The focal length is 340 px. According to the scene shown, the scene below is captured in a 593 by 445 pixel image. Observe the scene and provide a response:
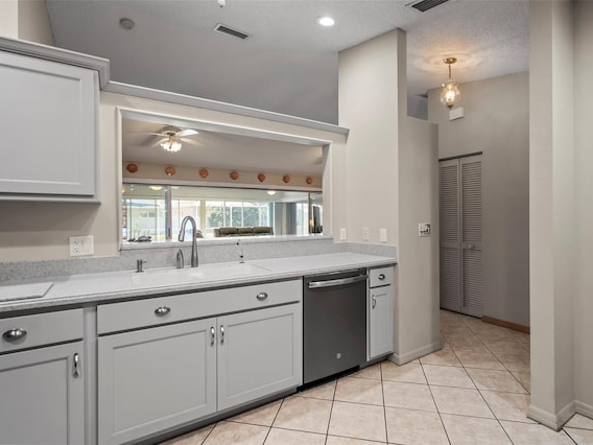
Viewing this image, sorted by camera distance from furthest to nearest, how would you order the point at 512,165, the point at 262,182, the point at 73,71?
1. the point at 262,182
2. the point at 512,165
3. the point at 73,71

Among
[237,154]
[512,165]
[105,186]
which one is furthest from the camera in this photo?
[237,154]

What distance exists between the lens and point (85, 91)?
1.92 metres

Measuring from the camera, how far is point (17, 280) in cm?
198

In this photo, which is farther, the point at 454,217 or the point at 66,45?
the point at 454,217

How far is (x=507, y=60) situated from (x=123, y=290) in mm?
4128

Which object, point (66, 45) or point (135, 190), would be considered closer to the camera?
point (66, 45)

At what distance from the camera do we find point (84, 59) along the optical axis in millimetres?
1905

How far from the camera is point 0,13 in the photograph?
5.89 ft

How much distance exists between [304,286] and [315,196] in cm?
671

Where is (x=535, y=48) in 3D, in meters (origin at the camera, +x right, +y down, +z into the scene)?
(1.50, -1.09, 2.09)

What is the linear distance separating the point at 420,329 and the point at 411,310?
0.73 feet

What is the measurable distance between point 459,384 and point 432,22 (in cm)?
295

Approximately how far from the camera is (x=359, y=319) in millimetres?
2696

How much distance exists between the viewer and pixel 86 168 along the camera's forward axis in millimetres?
1934

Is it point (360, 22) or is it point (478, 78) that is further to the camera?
point (478, 78)

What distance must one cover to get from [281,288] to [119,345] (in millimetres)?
973

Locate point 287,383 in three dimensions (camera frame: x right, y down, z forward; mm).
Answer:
(-57, 1090, 2305)

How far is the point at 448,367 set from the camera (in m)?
2.85

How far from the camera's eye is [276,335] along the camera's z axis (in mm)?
2253

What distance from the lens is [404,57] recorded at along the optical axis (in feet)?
9.83

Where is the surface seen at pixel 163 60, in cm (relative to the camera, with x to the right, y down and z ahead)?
(-140, -171, 364)

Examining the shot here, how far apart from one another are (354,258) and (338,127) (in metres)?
1.29
